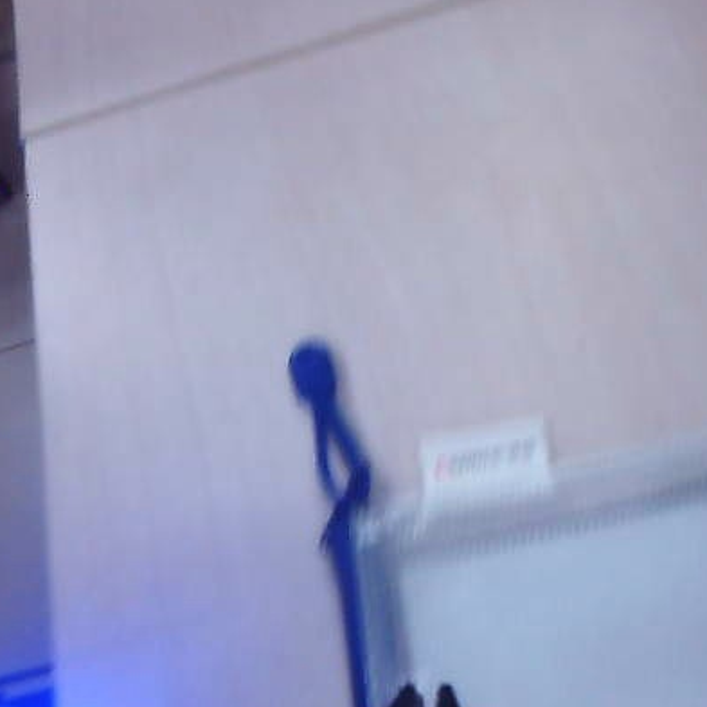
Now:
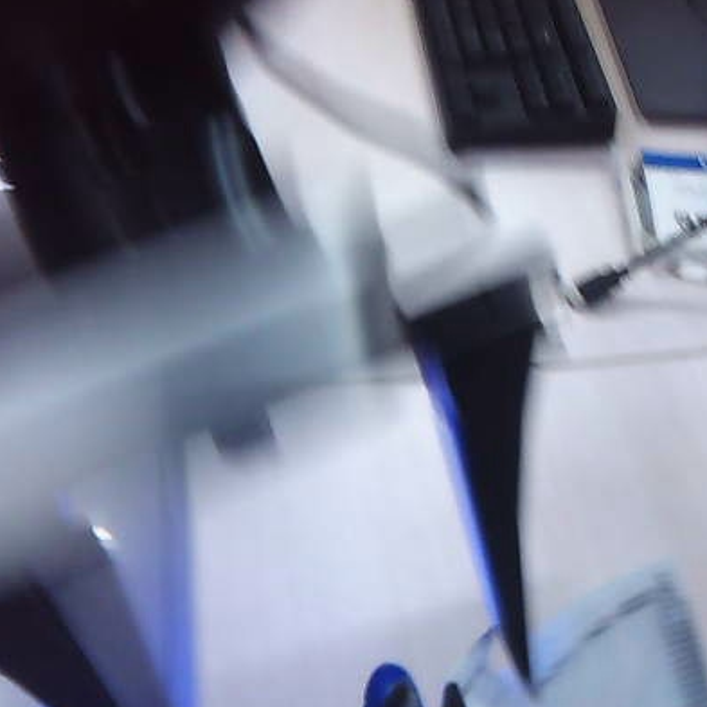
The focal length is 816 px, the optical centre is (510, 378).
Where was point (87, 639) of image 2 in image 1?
out of view
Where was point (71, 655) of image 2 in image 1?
moved
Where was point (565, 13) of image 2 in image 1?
out of view
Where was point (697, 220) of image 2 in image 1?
out of view
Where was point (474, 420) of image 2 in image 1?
moved
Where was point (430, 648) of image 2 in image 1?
[373, 429]
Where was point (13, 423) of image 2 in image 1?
out of view
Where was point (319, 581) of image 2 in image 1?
[208, 373]
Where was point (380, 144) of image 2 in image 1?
out of view
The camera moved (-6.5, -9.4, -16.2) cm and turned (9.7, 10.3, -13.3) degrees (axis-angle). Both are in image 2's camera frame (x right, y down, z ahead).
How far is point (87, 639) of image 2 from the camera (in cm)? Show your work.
Same point in image 1: out of view, so can't triangulate
Estimated depth ≈ 16.9 cm
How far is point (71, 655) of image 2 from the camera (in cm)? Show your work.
Same point in image 1: it moved, so can't triangulate
Estimated depth ≈ 16.6 cm
